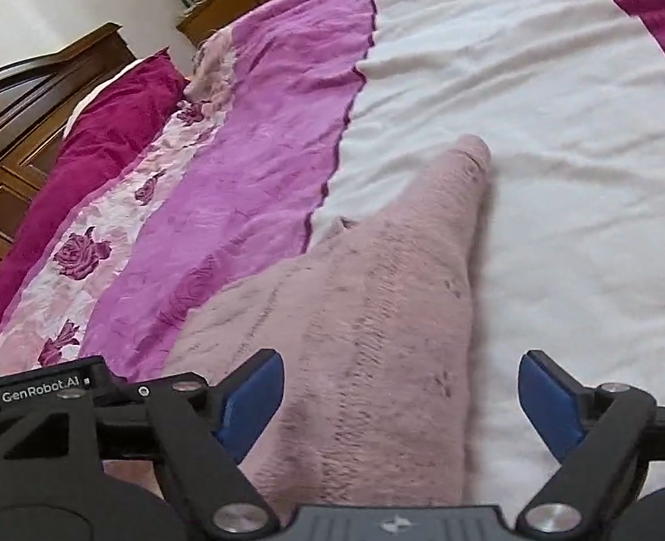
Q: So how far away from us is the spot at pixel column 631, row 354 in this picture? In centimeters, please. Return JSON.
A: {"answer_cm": 15.7}
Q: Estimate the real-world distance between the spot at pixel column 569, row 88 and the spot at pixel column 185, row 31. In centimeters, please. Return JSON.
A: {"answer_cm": 251.5}
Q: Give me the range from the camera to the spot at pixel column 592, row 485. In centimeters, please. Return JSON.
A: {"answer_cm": 6.1}
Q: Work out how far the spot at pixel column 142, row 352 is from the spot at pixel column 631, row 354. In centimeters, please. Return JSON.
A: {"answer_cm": 41.2}
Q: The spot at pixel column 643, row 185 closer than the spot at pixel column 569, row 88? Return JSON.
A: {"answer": true}
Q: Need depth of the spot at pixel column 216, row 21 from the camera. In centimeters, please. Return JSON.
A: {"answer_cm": 233.0}
